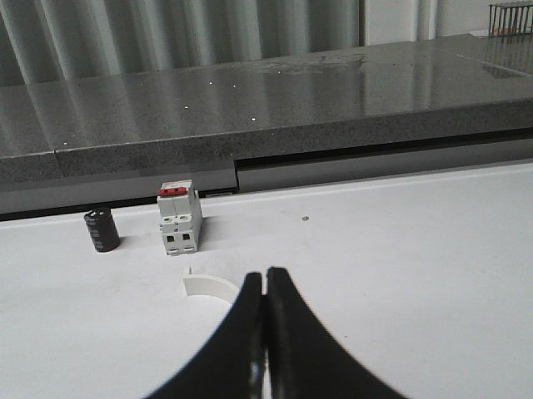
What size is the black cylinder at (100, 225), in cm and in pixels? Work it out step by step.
Physical size ≈ 5.2 cm
Edge pixels: (95, 208), (109, 250)
Apparent size = √((109 - 95)² + (250 - 208)²) = 44 px
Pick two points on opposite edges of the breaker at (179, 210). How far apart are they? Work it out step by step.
Physical size ≈ 8.2 cm
Edge pixels: (177, 181), (183, 253)
Apparent size = √((183 - 177)² + (253 - 181)²) = 72 px
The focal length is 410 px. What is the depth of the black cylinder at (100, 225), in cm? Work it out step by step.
Distance = focal length × physical size / apparent size = 410 × 5.2 / 44 = 48.5 cm
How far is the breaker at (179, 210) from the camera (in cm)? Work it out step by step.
Distance = focal length × physical size / apparent size = 410 × 8.2 / 72 = 46.7 cm
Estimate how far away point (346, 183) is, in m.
0.583
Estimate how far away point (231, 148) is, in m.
0.549
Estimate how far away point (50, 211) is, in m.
0.604
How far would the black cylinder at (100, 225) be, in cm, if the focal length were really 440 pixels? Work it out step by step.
Distance = focal length × physical size / apparent size = 440 × 5.2 / 44 = 52.0 cm
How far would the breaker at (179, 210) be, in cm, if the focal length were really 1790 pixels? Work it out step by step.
Distance = focal length × physical size / apparent size = 1790 × 8.2 / 72 = 203.9 cm
